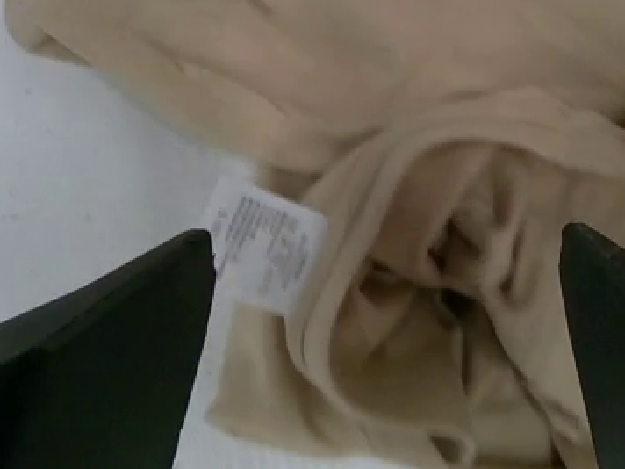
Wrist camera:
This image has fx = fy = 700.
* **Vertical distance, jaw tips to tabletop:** 0.098 m.
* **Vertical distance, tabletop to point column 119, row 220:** 0.000 m.
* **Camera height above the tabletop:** 0.248 m.
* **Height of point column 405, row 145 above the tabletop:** 0.065 m.
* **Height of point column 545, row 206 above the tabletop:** 0.050 m.
